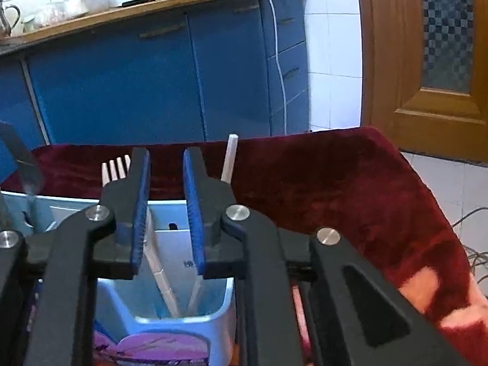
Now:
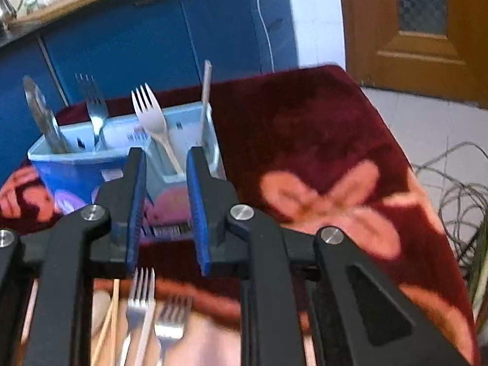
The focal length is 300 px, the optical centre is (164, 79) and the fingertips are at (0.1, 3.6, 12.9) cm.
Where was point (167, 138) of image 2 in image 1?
[152, 246]
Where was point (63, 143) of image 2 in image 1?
[3, 212]
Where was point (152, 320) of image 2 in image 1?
out of view
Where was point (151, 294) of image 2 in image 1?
out of view
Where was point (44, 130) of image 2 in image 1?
out of view
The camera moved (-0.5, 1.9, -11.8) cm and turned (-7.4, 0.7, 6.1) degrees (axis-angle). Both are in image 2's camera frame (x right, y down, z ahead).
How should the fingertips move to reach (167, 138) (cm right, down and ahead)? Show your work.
Match in image 1: (152, 246)
Lens distortion: too large to triangulate
Estimated depth ~ 29.6 cm
Right of the camera = (x - centre x) * depth / focal length = (167 - 164) * 29.6 / 300 = 0.3 cm
Down from the camera = (y - centre y) * depth / focal length = (138 - 79) * 29.6 / 300 = 5.8 cm
From the fingertips = (right, down, depth) - fingertips = (0.3, 5.8, 29.6) - (0.1, 3.6, 12.9) = (0.2, 2.2, 16.7) cm
Would closing now pinch that exact spot? no
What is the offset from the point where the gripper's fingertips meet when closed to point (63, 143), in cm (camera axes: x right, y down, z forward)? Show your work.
Match in image 1: (3, 212)
Lens distortion: too large to triangulate
Estimated depth ~ 32.6 cm
Right of the camera ~ -11.6 cm
Down from the camera ~ 7.3 cm
From the fingertips = (right, down, depth) - fingertips = (-11.6, 7.3, 32.6) - (0.1, 3.6, 12.9) = (-11.7, 3.7, 19.7) cm
Would closing now pinch that exact spot? no
